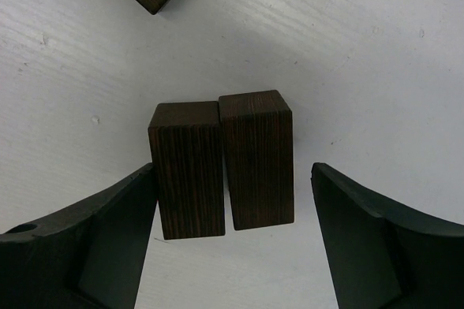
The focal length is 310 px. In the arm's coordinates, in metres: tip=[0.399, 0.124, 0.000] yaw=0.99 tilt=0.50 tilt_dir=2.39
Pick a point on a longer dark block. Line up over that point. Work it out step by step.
Longer dark block: at (256, 120)
Going straight down, the gripper lands at: (237, 161)
Offset right in the image ≈ 0.007 m
Offset up in the image ≈ 0.028 m
Image right, in the arm's axes = (cos(yaw), sin(yaw)) = (cos(0.99), sin(0.99)) = (0.549, 0.836)
Image up, in the arm's axes = (-sin(yaw), cos(yaw)) = (-0.836, 0.549)
Move = offset right · image right + offset up · image up = 0.007 · (0.549, 0.836) + 0.028 · (-0.836, 0.549) = (-0.020, 0.021) m
New position = tip + move = (0.399, 0.124) + (-0.020, 0.021) = (0.379, 0.145) m
Distance to move = √((-0.020)² + 0.021²) = 0.029 m
Lined up to begin with (within 0.02 m)? 0.029 ≥ 0.02, so no
